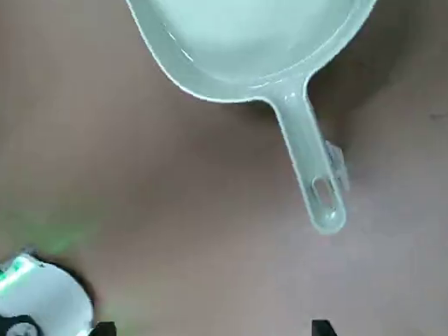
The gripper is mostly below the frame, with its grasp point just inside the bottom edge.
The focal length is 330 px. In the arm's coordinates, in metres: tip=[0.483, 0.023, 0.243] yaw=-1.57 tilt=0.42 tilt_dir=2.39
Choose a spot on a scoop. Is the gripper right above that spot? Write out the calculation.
Scoop: at (227, 50)
Going straight down, the gripper lands at: (292, 170)
Offset right in the picture ≈ -0.072 m
Offset up in the picture ≈ 0.123 m
Picture right, in the arm's axes = (cos(yaw), sin(yaw)) = (cos(-1.57), sin(-1.57)) = (0.001, -1.000)
Picture up, in the arm's axes = (-sin(yaw), cos(yaw)) = (1.000, 0.001)
Move = offset right × picture right + offset up × picture up = -0.072 × (0.001, -1.000) + 0.123 × (1.000, 0.001) = (0.123, 0.072) m
Goal = tip + move = (0.483, 0.023) + (0.123, 0.072) = (0.606, 0.095) m
Length of the move = √(0.123² + 0.072²) = 0.143 m
Lined up (within 0.02 m)? 0.143 ≥ 0.02, so no
